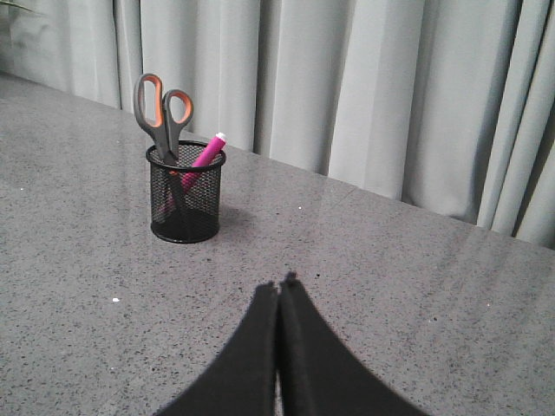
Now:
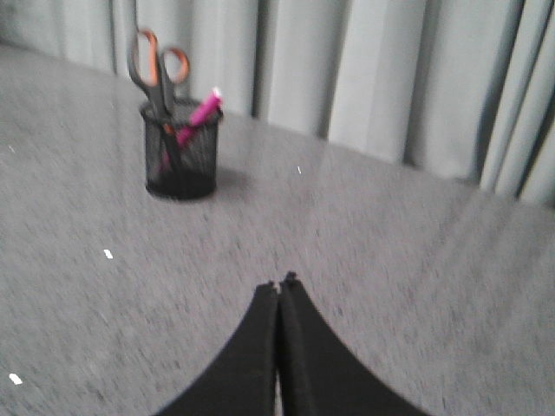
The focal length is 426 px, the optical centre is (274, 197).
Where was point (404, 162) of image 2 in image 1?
[402, 200]
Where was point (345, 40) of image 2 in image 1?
[344, 82]
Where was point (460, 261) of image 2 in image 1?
[457, 305]
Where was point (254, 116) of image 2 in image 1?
[255, 153]
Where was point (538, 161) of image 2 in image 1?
[532, 201]
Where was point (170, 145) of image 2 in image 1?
[175, 188]
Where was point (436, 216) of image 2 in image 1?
[434, 256]
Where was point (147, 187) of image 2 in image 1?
[153, 229]
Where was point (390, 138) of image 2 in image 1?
[389, 176]
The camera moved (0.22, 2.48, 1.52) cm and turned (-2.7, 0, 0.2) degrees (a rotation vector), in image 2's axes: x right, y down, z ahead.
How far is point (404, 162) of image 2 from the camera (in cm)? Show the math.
Match in image 1: (402, 200)
Lens distortion: small
Corrected for the turn = (402, 200) rotated by (2.7, 0, -0.2) degrees = (402, 179)
Parallax in y = 179 − 162 = 17 px
Pixels from centre = 179 − 197 = -18 px
Depth = (focal length × move down − pixels from centre × move ahead) ÷ parallax = (426 × 2.48 − (-18) × 1.52) ÷ 17 = (1056.48 − (-27.36)) ÷ 17 = 1083.84 ÷ 17 = 63.8 cm
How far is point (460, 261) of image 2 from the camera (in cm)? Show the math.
Match in image 1: (457, 305)
Lens distortion: small
Corrected for the turn = (457, 305) rotated by (2.7, 0, -0.2) degrees = (455, 283)
Parallax in y = 283 − 261 = 22 px
Pixels from centre = 283 − 197 = 86 px
Depth = (focal length × move down − pixels from centre × move ahead) ÷ parallax = (426 × 2.48 − 86 × 1.52) ÷ 22 = (1056.48 − 130.72) ÷ 22 = 925.76 ÷ 22 = 42.1 cm
